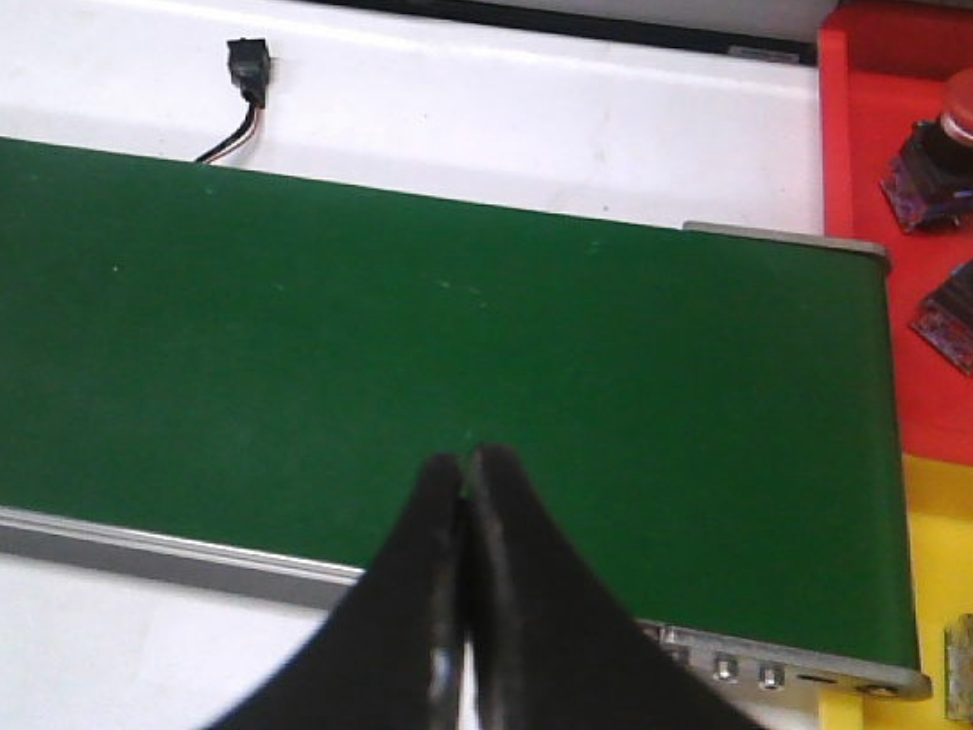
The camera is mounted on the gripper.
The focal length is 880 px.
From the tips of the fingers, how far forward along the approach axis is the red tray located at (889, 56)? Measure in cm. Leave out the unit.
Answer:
37.8
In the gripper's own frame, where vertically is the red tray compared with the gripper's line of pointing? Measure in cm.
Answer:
1.7 up
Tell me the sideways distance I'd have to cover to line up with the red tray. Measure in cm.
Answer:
21.6 to the right
